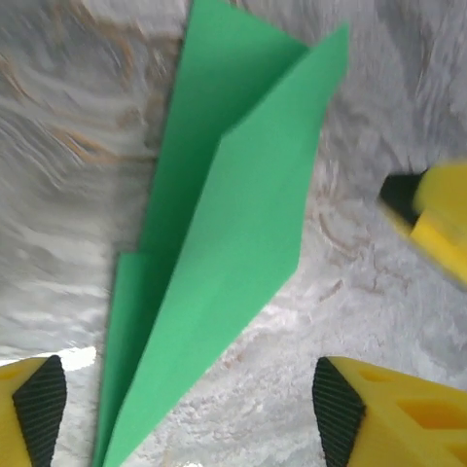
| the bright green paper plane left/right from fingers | 12 millimeters right |
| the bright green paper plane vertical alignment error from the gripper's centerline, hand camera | 7 millimeters up |
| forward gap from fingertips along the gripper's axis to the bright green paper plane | 58 millimeters |
